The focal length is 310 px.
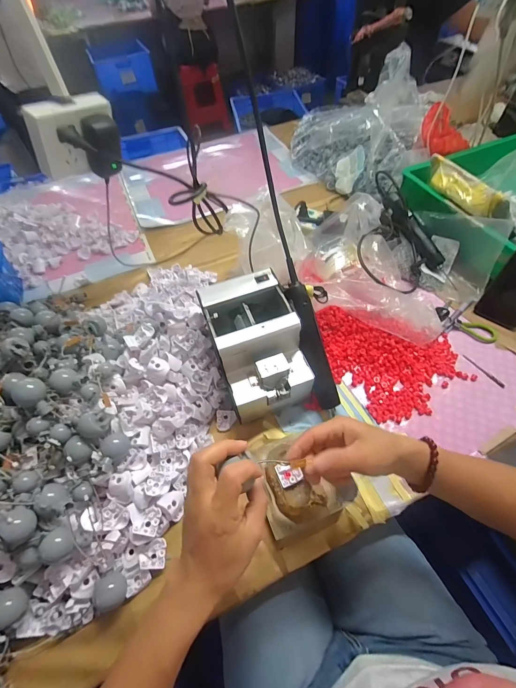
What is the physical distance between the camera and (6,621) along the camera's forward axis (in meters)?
0.34

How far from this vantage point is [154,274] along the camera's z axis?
0.69 meters

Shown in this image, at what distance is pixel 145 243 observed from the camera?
0.79m

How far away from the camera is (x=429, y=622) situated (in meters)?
0.41

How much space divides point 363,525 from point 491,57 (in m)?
1.37

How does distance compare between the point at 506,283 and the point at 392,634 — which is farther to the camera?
the point at 506,283

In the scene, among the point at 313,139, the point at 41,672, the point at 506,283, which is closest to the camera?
the point at 41,672

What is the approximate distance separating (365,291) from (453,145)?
1.967 feet

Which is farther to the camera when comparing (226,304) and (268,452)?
(226,304)

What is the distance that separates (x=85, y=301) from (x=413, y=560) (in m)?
0.76

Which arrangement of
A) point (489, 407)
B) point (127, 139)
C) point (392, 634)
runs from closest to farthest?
point (392, 634) → point (489, 407) → point (127, 139)

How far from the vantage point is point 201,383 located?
0.48 meters

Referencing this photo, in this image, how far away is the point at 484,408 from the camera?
0.51 m

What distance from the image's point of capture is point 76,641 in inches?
14.54

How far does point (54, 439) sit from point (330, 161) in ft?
3.24

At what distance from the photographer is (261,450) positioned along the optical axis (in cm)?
45.1

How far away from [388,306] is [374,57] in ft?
4.07

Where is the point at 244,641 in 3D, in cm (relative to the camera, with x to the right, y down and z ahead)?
(-1.8, 39.5, 40.8)

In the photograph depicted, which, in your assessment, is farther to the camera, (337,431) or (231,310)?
(231,310)

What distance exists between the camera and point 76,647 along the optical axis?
0.37 metres

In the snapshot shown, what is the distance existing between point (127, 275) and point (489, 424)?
76.7 cm

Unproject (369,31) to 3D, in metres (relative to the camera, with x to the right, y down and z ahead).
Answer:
(0.386, -1.078, 1.060)

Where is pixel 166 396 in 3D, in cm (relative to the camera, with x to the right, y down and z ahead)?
(-13.8, 8.0, 46.5)
